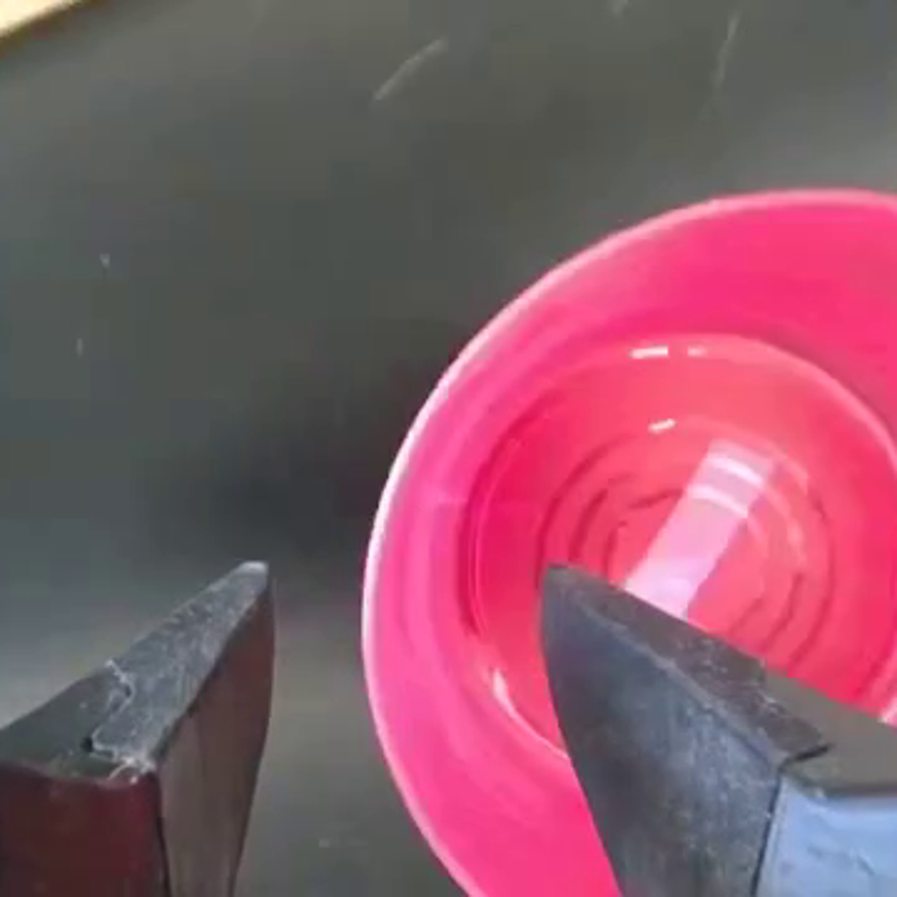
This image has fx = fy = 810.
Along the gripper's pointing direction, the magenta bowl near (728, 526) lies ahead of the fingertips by 4.2 cm.
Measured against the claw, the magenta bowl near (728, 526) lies right.
